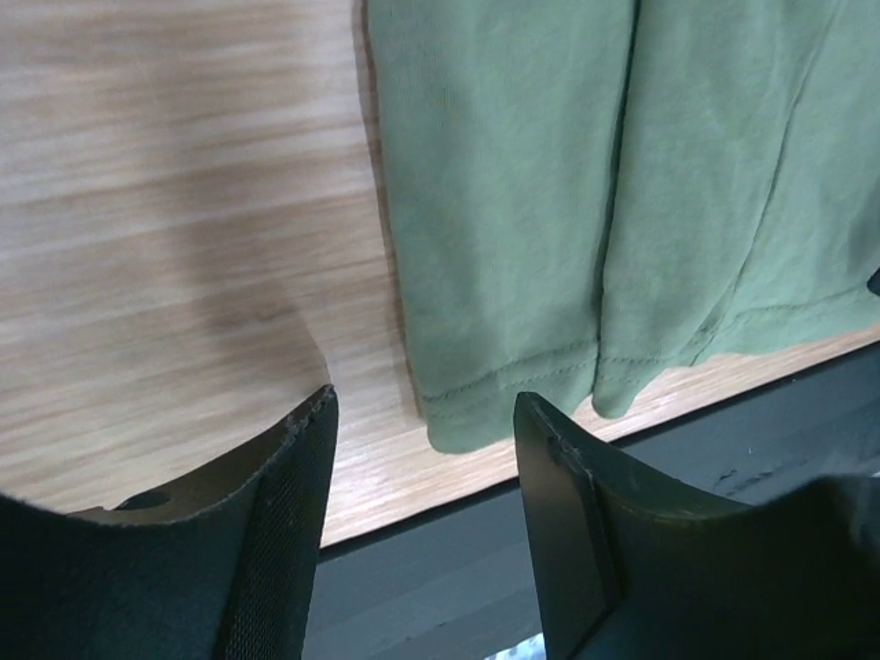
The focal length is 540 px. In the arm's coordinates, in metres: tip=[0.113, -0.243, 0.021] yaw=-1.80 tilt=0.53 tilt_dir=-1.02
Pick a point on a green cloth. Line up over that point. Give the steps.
Green cloth: at (634, 186)
Going straight down, the gripper lands at: (419, 384)
Offset right in the image ≈ 0.057 m
Offset up in the image ≈ 0.053 m
Image right, in the arm's axes = (cos(yaw), sin(yaw)) = (cos(-1.80), sin(-1.80)) = (-0.227, -0.974)
Image up, in the arm's axes = (-sin(yaw), cos(yaw)) = (0.974, -0.227)
Move = offset right * image right + offset up * image up = 0.057 * (-0.227, -0.974) + 0.053 * (0.974, -0.227) = (0.039, -0.068) m
New position = tip + move = (0.113, -0.243) + (0.039, -0.068) = (0.152, -0.311) m
Distance to move = sqrt(0.039^2 + (-0.068)^2) = 0.078 m
Lined up already (within 0.02 m)? 0.078 >= 0.02, so no
